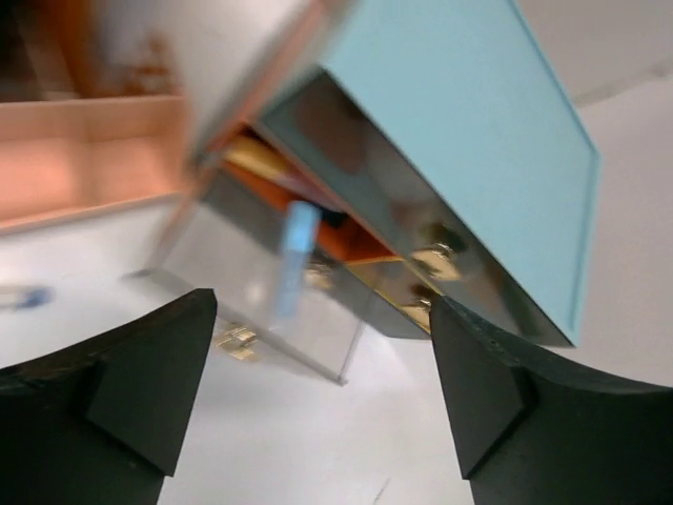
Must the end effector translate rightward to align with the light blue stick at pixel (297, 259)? no
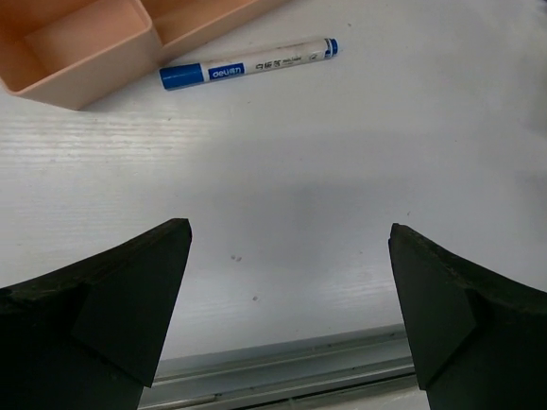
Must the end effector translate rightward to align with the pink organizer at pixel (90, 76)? no
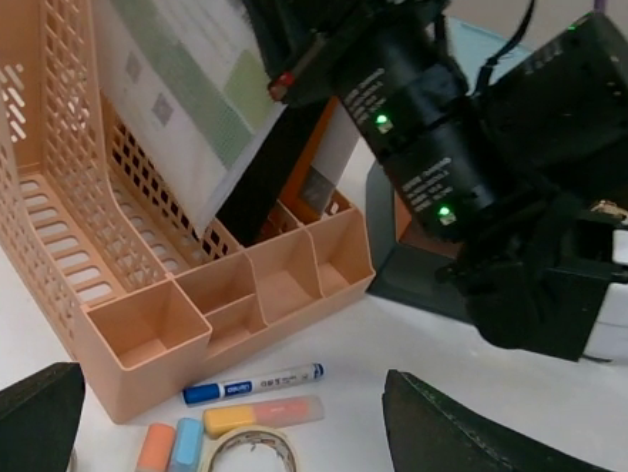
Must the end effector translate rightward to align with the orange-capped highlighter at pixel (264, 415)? yes
